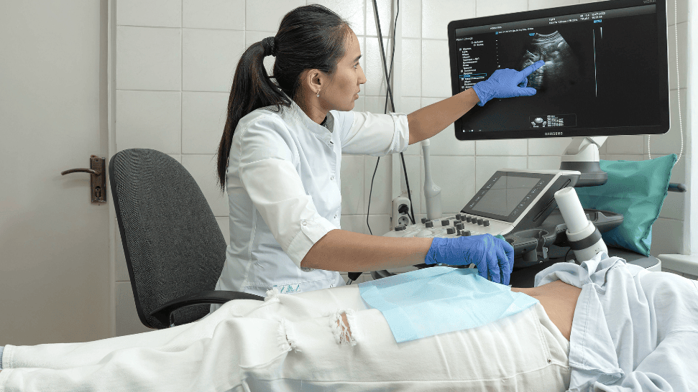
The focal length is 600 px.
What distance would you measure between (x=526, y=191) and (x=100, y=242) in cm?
158

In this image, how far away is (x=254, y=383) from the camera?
101 centimetres

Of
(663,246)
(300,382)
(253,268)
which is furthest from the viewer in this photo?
(663,246)

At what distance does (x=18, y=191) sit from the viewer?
2222 mm

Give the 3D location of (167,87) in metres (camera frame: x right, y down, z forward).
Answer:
(-0.65, -0.39, 2.14)

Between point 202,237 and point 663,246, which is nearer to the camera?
point 202,237

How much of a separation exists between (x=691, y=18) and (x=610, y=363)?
4.71ft

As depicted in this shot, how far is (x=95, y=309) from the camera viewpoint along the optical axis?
91.0 inches

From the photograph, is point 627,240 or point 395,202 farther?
point 395,202

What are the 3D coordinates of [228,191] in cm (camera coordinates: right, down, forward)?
(-31, -1, 154)

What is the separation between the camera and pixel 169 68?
2.13m

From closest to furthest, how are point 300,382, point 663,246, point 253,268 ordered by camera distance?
point 300,382, point 253,268, point 663,246

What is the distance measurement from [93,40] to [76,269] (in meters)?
0.86

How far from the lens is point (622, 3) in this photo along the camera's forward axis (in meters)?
1.64

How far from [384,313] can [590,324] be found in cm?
39

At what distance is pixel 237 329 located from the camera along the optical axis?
3.33ft

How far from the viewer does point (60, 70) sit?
7.25 feet

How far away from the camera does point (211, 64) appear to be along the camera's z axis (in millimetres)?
2166

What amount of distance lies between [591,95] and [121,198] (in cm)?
129

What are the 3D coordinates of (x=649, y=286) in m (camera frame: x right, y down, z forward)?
(0.59, 0.18, 1.19)

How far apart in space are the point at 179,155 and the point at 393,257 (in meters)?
1.17

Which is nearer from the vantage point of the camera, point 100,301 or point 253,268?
point 253,268

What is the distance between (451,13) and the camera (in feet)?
7.64
